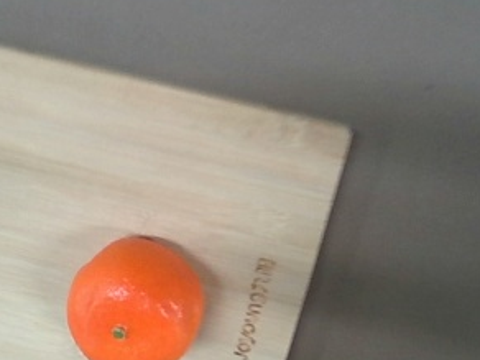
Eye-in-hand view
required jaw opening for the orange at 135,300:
7.6 centimeters
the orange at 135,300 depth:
33.7 centimeters
